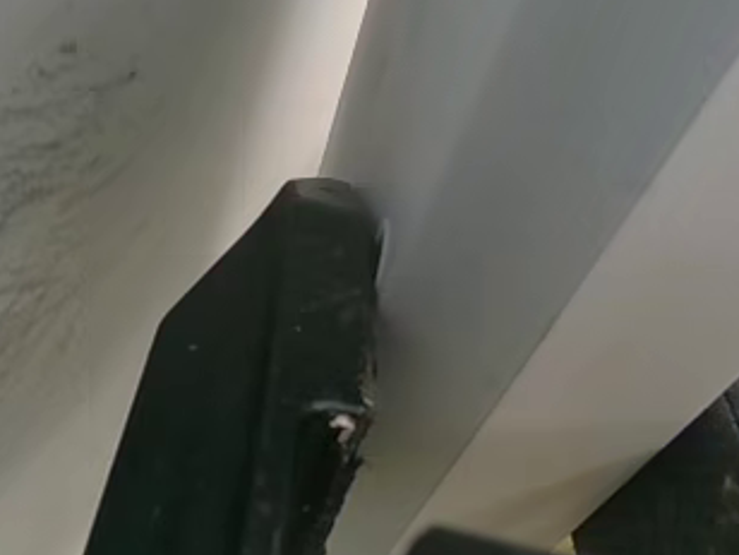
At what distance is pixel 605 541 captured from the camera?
0.252ft

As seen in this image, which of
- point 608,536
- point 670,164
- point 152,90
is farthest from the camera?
point 152,90

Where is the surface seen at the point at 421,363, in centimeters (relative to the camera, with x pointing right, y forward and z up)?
(0.4, 7.0, -0.6)

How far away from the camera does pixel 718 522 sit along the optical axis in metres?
0.069

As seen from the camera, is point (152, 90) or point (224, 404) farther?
point (152, 90)

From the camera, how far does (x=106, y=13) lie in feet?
0.330

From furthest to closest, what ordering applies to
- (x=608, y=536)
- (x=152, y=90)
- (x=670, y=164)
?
(x=152, y=90) → (x=608, y=536) → (x=670, y=164)

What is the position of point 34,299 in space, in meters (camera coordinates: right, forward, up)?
(-0.044, 0.127, -0.003)

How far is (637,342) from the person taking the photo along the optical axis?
62 millimetres

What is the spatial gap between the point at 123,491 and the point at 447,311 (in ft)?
0.089

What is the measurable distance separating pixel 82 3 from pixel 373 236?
4.5 cm

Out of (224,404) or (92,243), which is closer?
(224,404)

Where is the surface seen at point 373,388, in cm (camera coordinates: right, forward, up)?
(0.0, 7.0, -0.8)

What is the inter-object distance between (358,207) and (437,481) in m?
0.022

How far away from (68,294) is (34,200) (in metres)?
0.027

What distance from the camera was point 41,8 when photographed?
0.299 feet

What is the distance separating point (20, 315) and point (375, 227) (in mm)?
71

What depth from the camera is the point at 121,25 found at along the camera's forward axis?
0.343 ft

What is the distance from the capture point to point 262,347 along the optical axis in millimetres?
79

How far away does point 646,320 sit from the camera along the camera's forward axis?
2.41 inches

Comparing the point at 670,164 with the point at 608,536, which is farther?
the point at 608,536

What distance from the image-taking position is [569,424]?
0.221 ft

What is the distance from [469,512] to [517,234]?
0.026 meters
